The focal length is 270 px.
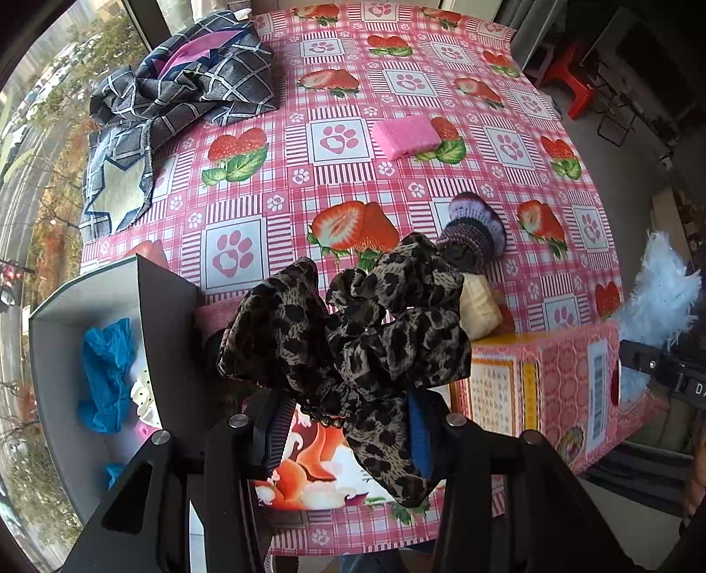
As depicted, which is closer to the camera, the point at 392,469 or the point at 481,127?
the point at 392,469

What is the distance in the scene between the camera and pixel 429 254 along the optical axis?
0.104 metres

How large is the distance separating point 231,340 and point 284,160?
0.816 feet

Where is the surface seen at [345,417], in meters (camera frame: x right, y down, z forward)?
(0.000, 0.044, 0.096)

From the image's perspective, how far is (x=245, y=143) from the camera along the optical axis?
266 millimetres

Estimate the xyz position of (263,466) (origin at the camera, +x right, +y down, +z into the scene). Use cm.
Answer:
(-2.3, 4.5, 6.1)

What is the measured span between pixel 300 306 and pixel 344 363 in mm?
24

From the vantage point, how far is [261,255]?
24.6cm

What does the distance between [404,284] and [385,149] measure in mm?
232

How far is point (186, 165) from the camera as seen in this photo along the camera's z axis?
0.847 feet

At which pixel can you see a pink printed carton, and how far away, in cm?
[552,388], 9.2 cm

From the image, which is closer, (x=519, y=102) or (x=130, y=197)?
(x=130, y=197)

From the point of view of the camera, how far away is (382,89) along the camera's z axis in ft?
0.949

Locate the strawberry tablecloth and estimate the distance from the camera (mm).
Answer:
[336,185], 261 mm

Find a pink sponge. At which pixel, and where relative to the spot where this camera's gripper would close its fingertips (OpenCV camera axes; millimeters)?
(406, 135), offset (65, -215, 120)

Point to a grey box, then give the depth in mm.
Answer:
[168, 318], 172 mm

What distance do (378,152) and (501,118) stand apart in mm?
229

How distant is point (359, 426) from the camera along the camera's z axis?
9.3 centimetres

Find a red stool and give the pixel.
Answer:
[574, 84]

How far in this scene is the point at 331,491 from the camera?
15.6 cm

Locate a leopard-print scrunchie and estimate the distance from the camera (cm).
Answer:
(353, 335), 9.3 cm

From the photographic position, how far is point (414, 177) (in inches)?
10.50

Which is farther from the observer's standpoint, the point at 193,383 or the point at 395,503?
the point at 395,503
